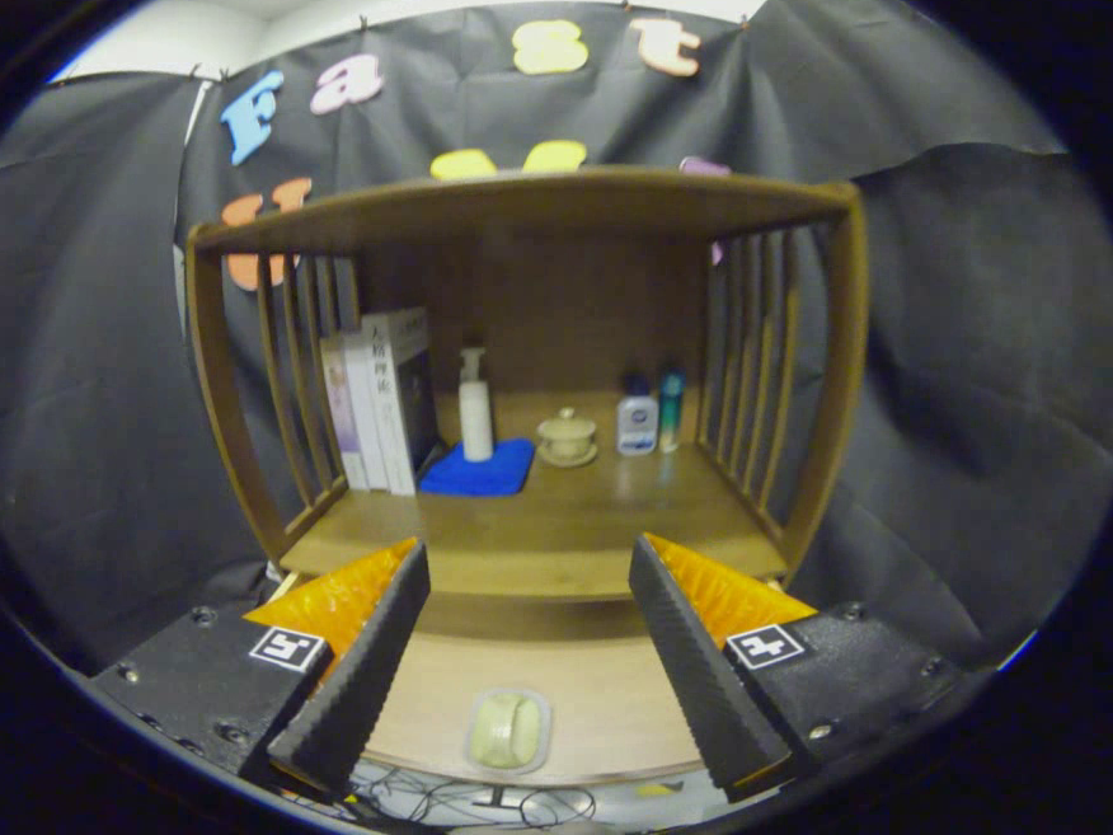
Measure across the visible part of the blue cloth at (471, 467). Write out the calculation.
Actual size: about 13.5 cm
Edge pixels: (431, 467), (529, 467)
Size in pixels = 529 - 431 = 98 px
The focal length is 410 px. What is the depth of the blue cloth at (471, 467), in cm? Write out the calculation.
Distance = focal length * actual size / size in pixels = 410 * 13.5 / 98 = 56.5 cm
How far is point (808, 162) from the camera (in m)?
0.628
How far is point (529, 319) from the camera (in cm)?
59.3
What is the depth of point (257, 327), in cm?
90.5
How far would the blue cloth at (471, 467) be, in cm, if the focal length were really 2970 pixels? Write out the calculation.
Distance = focal length * actual size / size in pixels = 2970 * 13.5 / 98 = 409.1 cm
